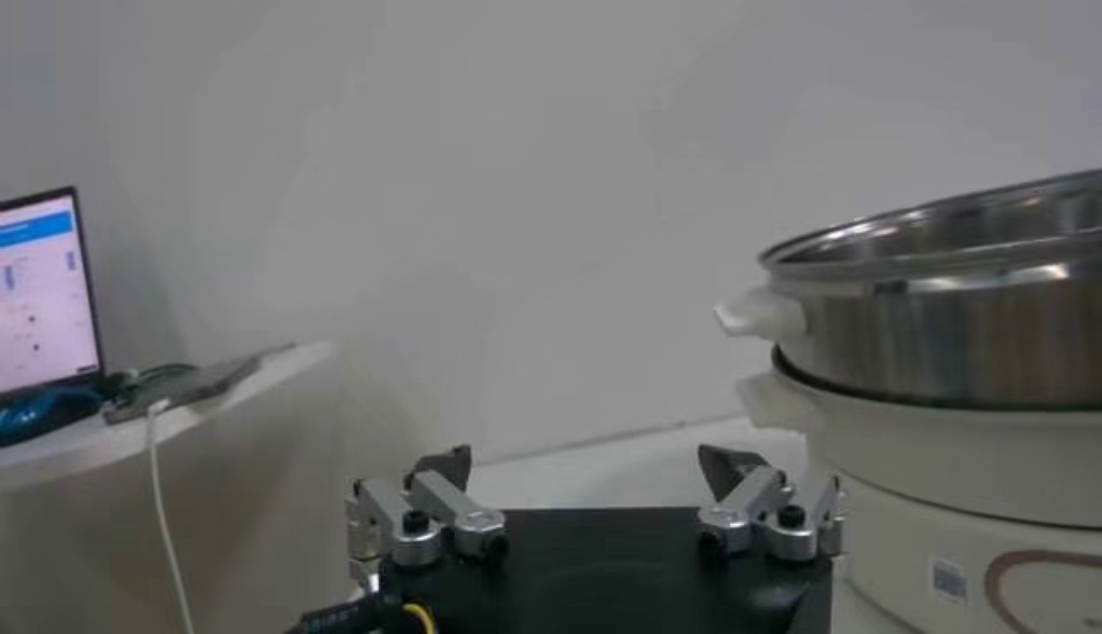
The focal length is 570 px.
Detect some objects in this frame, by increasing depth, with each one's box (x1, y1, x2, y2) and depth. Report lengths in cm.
1. stainless steel steamer pot: [715, 171, 1102, 410]; 23.7 cm
2. white electric cooker: [715, 171, 1102, 634]; 25.7 cm
3. flat grey device: [105, 355, 263, 424]; 43.8 cm
4. blue computer mouse: [0, 388, 103, 446]; 44.8 cm
5. laptop: [0, 186, 103, 403]; 69.4 cm

